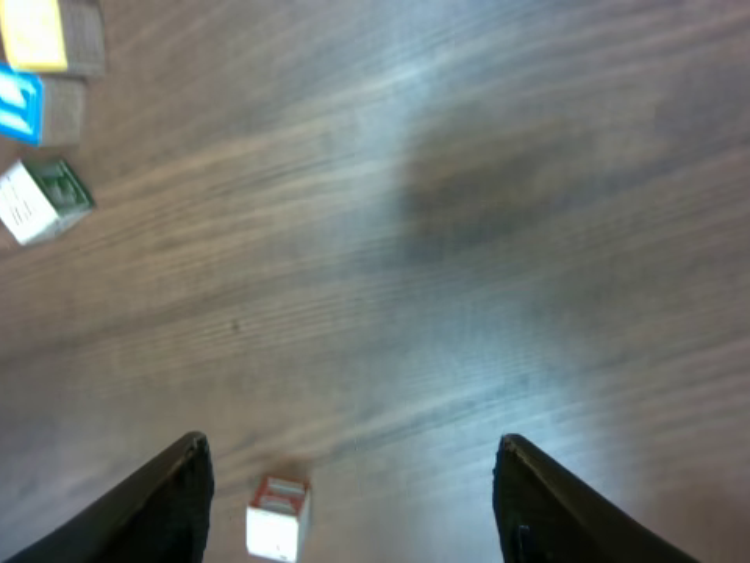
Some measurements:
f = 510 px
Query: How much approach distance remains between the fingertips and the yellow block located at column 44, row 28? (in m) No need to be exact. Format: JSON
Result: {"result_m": 0.17}
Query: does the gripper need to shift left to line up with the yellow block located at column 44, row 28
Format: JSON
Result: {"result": true}
